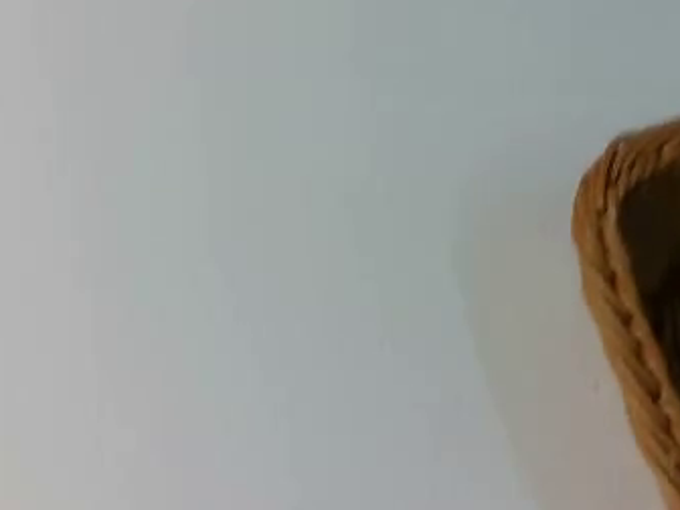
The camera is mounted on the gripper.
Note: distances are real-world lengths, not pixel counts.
The distance from the spot at pixel (61, 191) to the spot at pixel (116, 381) is 3 in.
The spot at pixel (529, 175) has a depth from the camera of 20 in.
The distance of the spot at pixel (630, 268) from the spot at pixel (88, 116) is about 9 in.
Of the spot at pixel (630, 268) and the spot at pixel (557, 179), the more distant from the viewpoint is the spot at pixel (557, 179).
The direct distance between the spot at pixel (557, 179) and the spot at pixel (243, 187) works out to 5 in.
